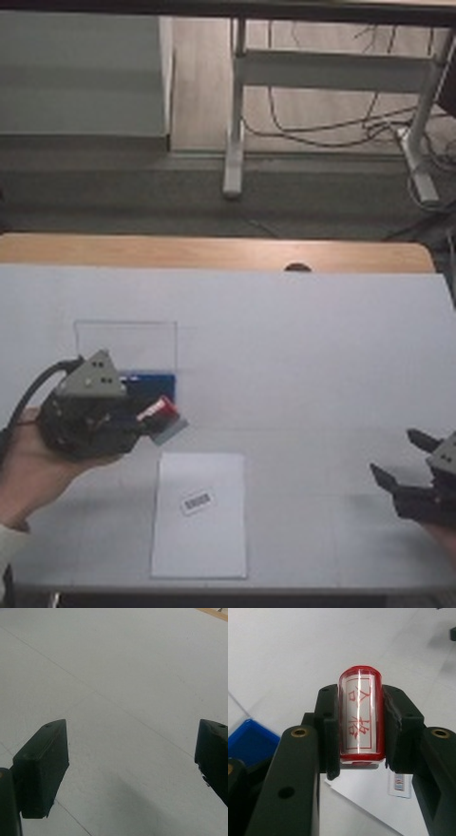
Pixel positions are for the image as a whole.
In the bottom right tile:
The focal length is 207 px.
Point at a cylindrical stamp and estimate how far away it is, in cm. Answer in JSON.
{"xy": [359, 715], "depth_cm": 10.1}
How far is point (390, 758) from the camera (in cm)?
9.3
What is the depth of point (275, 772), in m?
0.060
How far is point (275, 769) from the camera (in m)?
0.061
